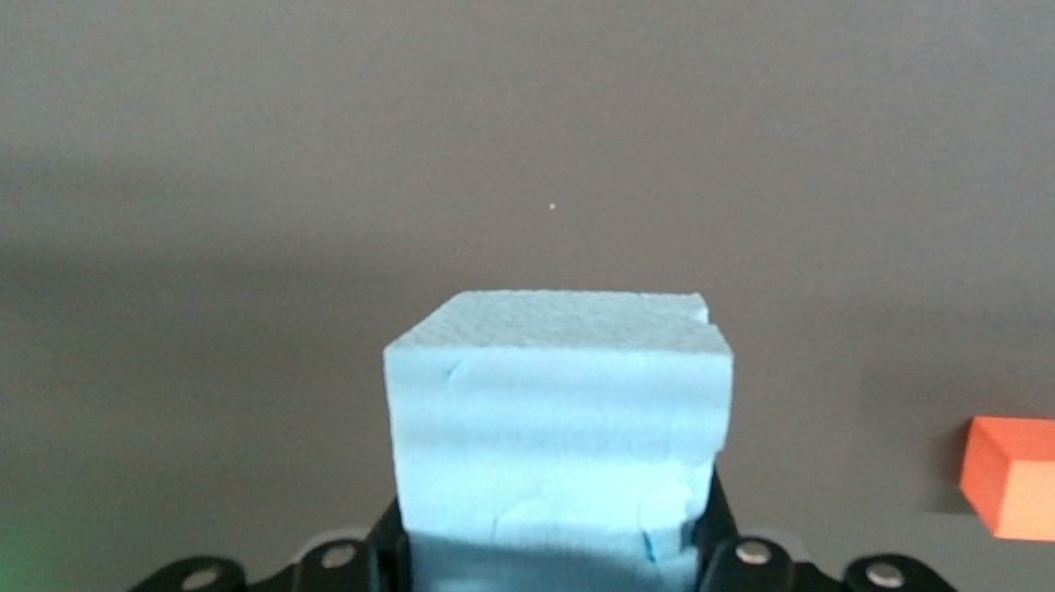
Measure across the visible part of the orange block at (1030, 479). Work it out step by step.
Physical span ≈ 8.5 cm
Edge pixels: (1027, 541), (1033, 419)
Apparent span = √((1033 − 1027)² + (541 − 419)²) = 122 px
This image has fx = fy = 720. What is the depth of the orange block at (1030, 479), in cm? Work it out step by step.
Depth = focal length × physical span / apparent span = 720 × 8.5 / 122 = 50.2 cm
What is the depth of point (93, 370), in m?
0.552
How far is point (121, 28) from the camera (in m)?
0.485
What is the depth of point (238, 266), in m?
0.525
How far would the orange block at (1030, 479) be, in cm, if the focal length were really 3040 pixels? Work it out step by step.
Depth = focal length × physical span / apparent span = 3040 × 8.5 / 122 = 211.8 cm
